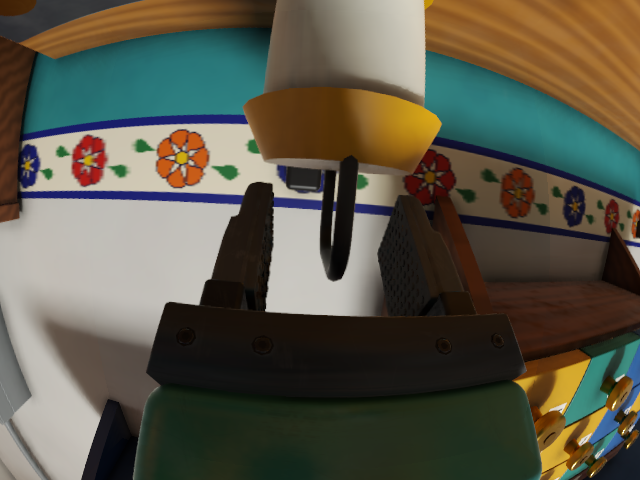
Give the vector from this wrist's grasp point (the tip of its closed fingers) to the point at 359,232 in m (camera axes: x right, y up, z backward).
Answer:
(0.039, 0.000, -0.197)

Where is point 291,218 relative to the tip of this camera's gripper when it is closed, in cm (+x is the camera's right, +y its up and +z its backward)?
(-3.6, 1.5, -18.8)

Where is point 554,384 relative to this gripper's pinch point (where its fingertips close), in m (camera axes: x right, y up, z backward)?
(0.178, -0.121, -0.026)

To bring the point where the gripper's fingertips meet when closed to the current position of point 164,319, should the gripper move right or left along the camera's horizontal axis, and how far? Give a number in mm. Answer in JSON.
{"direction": "left", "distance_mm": 42}

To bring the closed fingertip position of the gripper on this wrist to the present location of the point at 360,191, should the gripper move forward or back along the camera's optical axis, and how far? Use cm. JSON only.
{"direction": "forward", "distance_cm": 18.7}

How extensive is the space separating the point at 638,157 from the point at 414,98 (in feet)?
2.340

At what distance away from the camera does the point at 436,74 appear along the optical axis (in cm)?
29.7

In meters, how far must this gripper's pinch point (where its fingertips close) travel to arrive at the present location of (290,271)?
0.208

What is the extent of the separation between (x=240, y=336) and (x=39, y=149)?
1.531ft

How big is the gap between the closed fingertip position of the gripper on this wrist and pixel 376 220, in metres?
0.205

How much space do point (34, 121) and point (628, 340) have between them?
0.805m

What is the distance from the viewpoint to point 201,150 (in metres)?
0.297

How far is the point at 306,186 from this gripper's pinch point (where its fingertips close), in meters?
0.167

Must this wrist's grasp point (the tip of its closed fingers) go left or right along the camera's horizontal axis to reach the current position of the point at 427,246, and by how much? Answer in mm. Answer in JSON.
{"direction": "right", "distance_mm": 33}

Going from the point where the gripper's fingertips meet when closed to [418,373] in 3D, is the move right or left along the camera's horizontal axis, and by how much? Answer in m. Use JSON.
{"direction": "right", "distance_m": 0.017}

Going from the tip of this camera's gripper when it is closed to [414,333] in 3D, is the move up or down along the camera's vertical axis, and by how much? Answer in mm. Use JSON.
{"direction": "down", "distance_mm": 31}

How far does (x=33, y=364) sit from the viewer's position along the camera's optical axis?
0.333 metres

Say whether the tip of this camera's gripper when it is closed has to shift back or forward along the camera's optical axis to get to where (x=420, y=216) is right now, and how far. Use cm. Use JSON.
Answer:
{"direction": "back", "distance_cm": 2.1}

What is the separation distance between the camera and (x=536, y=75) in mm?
264

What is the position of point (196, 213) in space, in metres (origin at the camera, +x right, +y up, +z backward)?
(-0.139, 0.030, -0.310)
